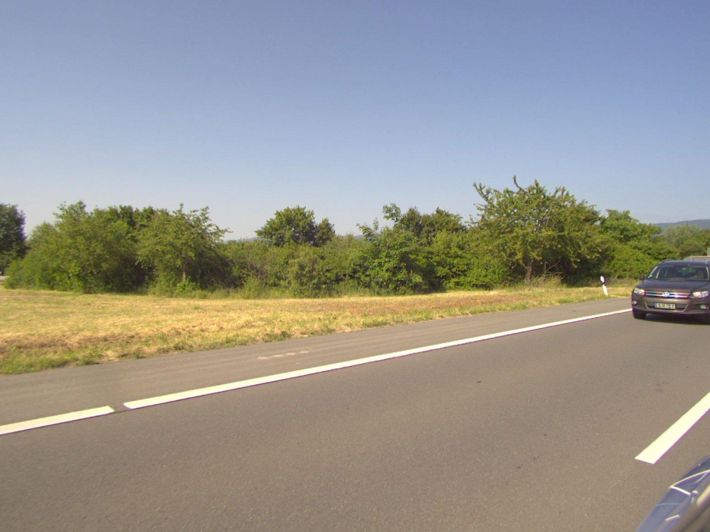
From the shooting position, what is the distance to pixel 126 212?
55841 mm

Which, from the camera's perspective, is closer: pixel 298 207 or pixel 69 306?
pixel 69 306

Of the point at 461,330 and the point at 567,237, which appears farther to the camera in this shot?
the point at 567,237

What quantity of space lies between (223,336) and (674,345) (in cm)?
869

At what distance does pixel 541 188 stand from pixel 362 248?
1465cm

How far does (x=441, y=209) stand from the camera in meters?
61.2

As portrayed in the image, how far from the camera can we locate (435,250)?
133 ft

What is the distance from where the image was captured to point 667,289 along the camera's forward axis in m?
12.9

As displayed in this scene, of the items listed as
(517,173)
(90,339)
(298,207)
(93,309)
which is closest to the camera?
(90,339)

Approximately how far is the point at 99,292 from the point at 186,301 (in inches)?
428

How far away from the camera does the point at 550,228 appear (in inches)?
1405

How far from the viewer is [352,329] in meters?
10.6

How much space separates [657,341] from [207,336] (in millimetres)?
9133

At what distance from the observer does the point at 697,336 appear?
10.1 metres

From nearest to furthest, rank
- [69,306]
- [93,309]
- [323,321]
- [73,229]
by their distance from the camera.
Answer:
[323,321]
[93,309]
[69,306]
[73,229]

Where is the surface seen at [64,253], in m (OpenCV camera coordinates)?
(-21.71, -0.89, 32.56)

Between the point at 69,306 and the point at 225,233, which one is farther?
the point at 225,233

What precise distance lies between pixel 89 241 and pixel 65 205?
121 inches

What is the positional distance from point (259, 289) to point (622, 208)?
3936 cm

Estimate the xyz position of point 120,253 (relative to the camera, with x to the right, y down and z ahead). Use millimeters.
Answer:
(-17989, -961, 33719)

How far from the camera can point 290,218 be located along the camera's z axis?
55.5 metres

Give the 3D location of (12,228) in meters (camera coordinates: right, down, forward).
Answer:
(-48.30, -5.07, 60.74)

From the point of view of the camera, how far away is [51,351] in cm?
819
